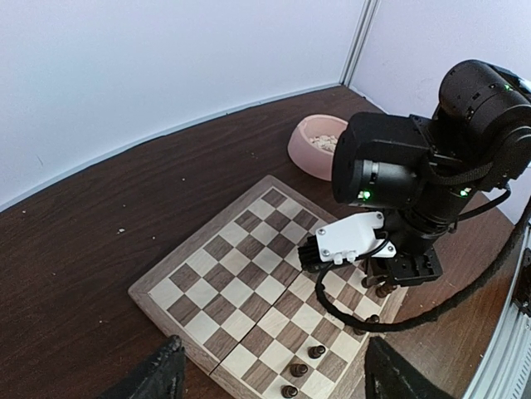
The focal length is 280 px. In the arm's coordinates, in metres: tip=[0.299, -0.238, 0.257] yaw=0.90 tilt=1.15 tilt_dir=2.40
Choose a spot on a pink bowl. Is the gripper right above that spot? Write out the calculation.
Pink bowl: pixel (307, 155)
Where the gripper would land: (245, 389)
Error right in the image ~ 0.090 m
Error up in the image ~ 0.384 m
Image right, in the arm's axes = (cos(yaw), sin(yaw)) = (cos(0.90), sin(0.90)) = (0.622, 0.783)
Image up, in the arm's axes = (-sin(yaw), cos(yaw)) = (-0.783, 0.622)
Move = error right * image right + error up * image up = 0.090 * (0.622, 0.783) + 0.384 * (-0.783, 0.622) = (-0.245, 0.309) m
Target = tip + move = (0.299, -0.238) + (-0.245, 0.309) = (0.054, 0.071) m
Distance to move = sqrt((-0.245)**2 + 0.309**2) = 0.394 m
Lined up (within 0.02 m)? 0.394 >= 0.02, so no
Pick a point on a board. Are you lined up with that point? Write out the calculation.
Board: pixel (231, 291)
Where the gripper would land: (245, 389)
Error right in the image ~ -0.023 m
Error up in the image ~ 0.117 m
Image right, in the arm's axes = (cos(yaw), sin(yaw)) = (cos(0.90), sin(0.90)) = (0.622, 0.783)
Image up, in the arm's axes = (-sin(yaw), cos(yaw)) = (-0.783, 0.622)
Move = error right * image right + error up * image up = -0.023 * (0.622, 0.783) + 0.117 * (-0.783, 0.622) = (-0.106, 0.055) m
Target = tip + move = (0.299, -0.238) + (-0.106, 0.055) = (0.193, -0.183) m
Distance to move = sqrt((-0.106)**2 + 0.055**2) = 0.119 m
Lined up (within 0.02 m)? 0.119 >= 0.02, so no
